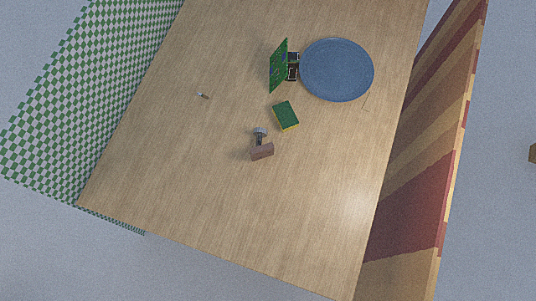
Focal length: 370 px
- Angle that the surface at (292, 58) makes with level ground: 0°
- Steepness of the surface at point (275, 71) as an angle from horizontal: 66°
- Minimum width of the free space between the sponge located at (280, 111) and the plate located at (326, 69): 9 centimetres
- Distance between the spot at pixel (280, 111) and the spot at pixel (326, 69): 25 centimetres
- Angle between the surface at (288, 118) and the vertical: 90°
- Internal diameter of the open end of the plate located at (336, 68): 26 centimetres
